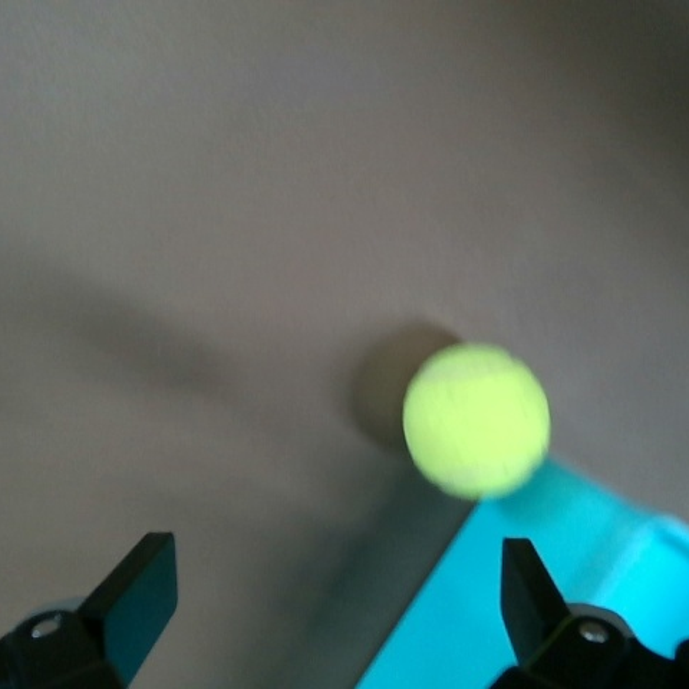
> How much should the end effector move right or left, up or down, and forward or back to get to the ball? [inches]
right: 2.1in; up: 0.7in; forward: 3.0in
